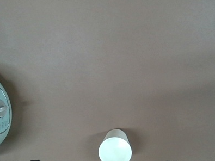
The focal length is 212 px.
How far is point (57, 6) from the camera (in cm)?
51.4
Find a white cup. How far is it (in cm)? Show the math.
Pixel: (115, 148)
Edges: (102, 141), (131, 157)
Size in the image = sqrt((131 - 102)^2 + (157 - 141)^2) = 33 px
Real size ≈ 7.4 cm
Distance = focal length * real size / size in the image = 212 * 7.4 / 33 = 47.5 cm
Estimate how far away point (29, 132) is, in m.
0.577
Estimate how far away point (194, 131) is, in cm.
56.0
